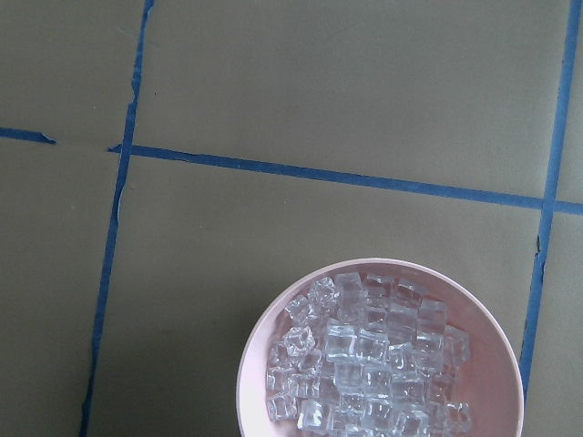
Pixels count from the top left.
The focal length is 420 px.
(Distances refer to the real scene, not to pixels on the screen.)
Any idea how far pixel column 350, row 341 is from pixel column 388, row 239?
Somewhere around 0.104 m.
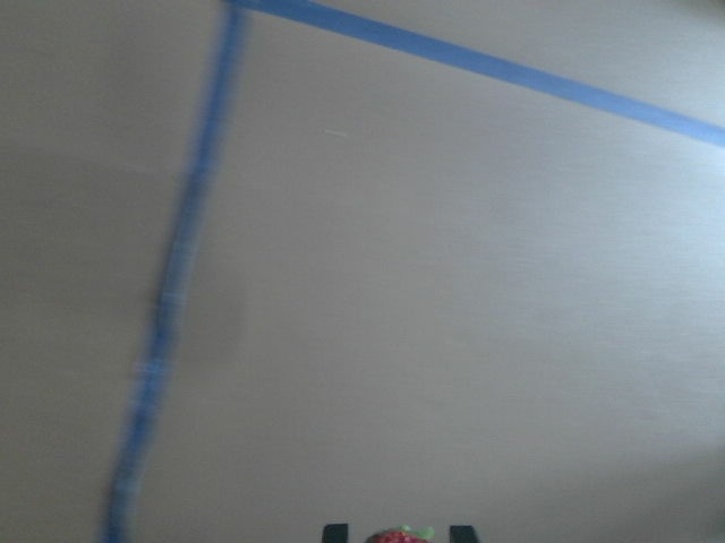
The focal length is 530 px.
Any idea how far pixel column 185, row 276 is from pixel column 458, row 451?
Somewhere around 0.149 m.
